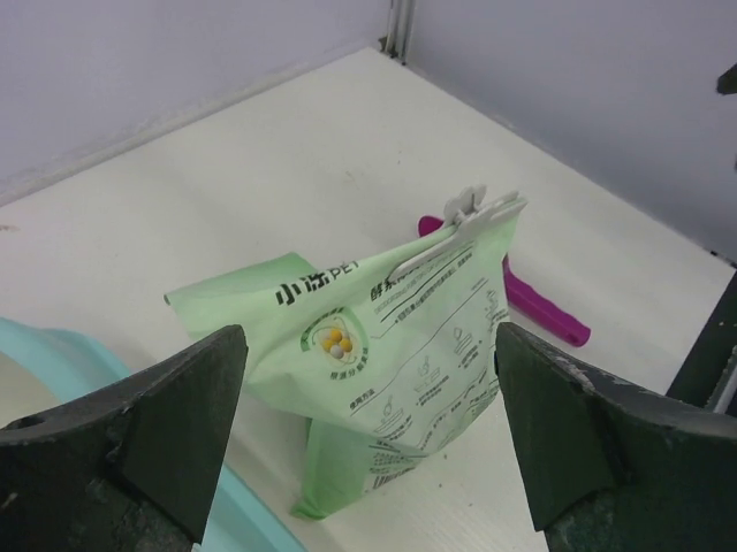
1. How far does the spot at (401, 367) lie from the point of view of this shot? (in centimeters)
about 30.4cm
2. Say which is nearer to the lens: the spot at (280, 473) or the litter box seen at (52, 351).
the litter box seen at (52, 351)
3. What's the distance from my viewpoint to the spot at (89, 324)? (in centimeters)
about 46.2cm
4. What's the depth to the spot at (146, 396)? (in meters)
about 0.087m
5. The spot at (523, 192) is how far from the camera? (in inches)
about 25.4in
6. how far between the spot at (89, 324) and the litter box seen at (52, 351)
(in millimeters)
about 179mm
